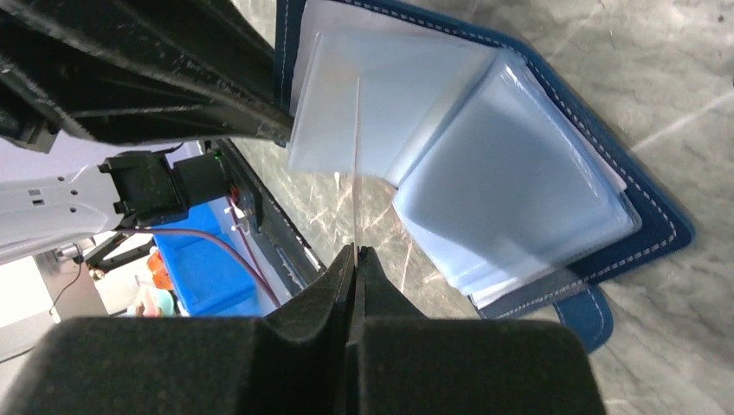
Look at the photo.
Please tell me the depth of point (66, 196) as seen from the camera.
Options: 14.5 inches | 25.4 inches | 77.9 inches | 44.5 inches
14.5 inches
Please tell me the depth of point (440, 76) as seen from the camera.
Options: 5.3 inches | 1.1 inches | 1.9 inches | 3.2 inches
5.3 inches
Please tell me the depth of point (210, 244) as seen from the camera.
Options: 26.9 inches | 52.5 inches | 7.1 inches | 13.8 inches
26.9 inches
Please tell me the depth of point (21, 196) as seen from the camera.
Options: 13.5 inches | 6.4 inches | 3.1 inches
13.5 inches
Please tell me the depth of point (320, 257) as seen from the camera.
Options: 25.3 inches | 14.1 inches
14.1 inches
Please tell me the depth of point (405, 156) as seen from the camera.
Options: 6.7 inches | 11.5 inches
6.7 inches
